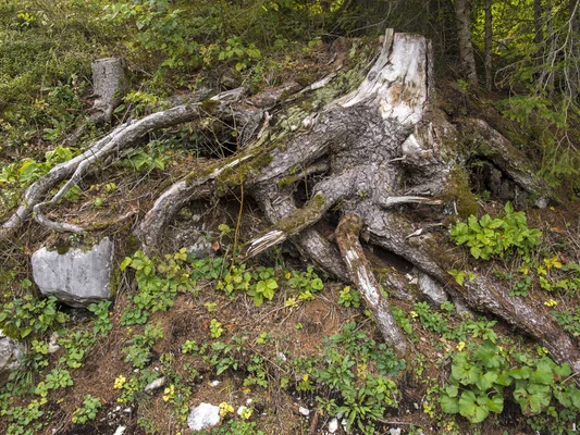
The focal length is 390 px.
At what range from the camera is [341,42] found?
509 centimetres

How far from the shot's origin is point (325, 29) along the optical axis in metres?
5.67

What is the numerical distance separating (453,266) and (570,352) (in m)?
1.22

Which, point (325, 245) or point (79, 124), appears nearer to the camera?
point (325, 245)

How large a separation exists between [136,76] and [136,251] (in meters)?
3.08

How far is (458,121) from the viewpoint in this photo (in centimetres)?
449

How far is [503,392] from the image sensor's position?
3.22 meters

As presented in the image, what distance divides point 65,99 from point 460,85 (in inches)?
210

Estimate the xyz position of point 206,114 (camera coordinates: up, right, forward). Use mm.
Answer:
(1207, -980, 4639)

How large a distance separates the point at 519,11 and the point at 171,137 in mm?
4836

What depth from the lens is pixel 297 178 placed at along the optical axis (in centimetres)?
428

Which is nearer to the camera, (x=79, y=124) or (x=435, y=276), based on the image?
(x=435, y=276)

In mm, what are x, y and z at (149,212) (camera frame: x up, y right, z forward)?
(49, -1405, 3986)

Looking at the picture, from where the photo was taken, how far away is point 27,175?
14.4 feet

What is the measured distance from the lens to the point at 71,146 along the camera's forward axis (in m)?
5.13

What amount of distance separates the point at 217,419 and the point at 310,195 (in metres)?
2.42

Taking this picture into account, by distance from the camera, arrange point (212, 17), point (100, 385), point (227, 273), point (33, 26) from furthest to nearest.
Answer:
1. point (33, 26)
2. point (212, 17)
3. point (227, 273)
4. point (100, 385)

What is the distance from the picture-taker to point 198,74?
5501 mm

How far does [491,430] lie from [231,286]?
101 inches

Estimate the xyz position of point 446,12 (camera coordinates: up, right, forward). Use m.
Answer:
(2.83, 2.17, 5.34)

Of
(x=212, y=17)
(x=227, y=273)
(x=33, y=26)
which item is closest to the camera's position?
(x=227, y=273)

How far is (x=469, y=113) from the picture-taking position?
4641 mm

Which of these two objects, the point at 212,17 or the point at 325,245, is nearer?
the point at 325,245
